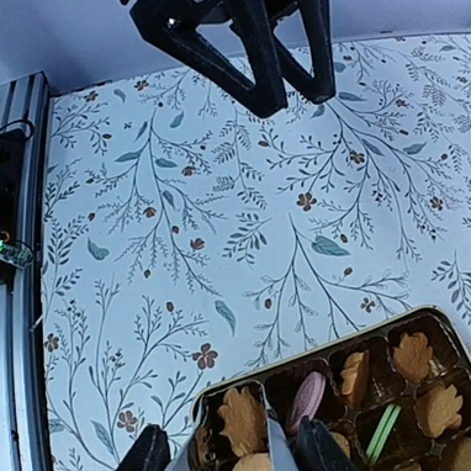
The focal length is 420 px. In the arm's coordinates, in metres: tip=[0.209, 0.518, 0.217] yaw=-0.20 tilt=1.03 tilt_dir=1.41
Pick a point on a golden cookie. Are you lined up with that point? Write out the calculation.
Golden cookie: pixel (242, 412)
Going straight down, the gripper lands at: (250, 457)
Offset right in the picture ≈ -0.004 m
Offset up in the picture ≈ 0.028 m
Picture right, in the arm's axes = (cos(yaw), sin(yaw)) = (cos(-0.20), sin(-0.20)) = (0.980, -0.199)
Picture up, in the arm's axes = (-sin(yaw), cos(yaw)) = (0.199, 0.980)
Move = offset right * picture right + offset up * picture up = -0.004 * (0.980, -0.199) + 0.028 * (0.199, 0.980) = (0.002, 0.028) m
Target = tip + move = (0.209, 0.518) + (0.002, 0.028) = (0.211, 0.546) m
Distance to move = sqrt(0.002^2 + 0.028^2) = 0.028 m
Lined up (within 0.02 m)? 0.028 >= 0.02, so no
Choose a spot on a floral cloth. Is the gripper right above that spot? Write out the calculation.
Floral cloth: pixel (222, 242)
Going straight down, the gripper lands at: (250, 457)
Offset right in the picture ≈ -0.019 m
Offset up in the picture ≈ 0.177 m
Picture right, in the arm's axes = (cos(yaw), sin(yaw)) = (cos(-0.20), sin(-0.20)) = (0.980, -0.199)
Picture up, in the arm's axes = (-sin(yaw), cos(yaw)) = (0.199, 0.980)
Move = offset right * picture right + offset up * picture up = -0.019 * (0.980, -0.199) + 0.177 * (0.199, 0.980) = (0.017, 0.177) m
Target = tip + move = (0.209, 0.518) + (0.017, 0.177) = (0.226, 0.695) m
Distance to move = sqrt(0.017^2 + 0.177^2) = 0.178 m
Lined up (within 0.02 m)? 0.178 >= 0.02, so no
